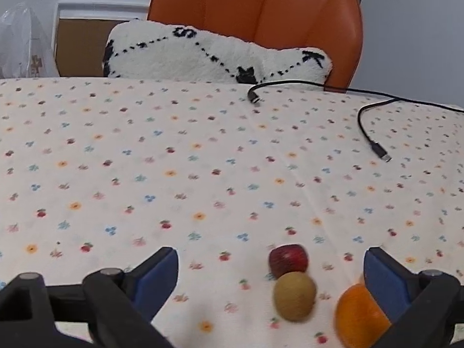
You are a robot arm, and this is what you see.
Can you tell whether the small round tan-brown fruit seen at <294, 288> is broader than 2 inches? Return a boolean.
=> False
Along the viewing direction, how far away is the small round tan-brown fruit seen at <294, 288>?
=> I'd say 0.199 meters.
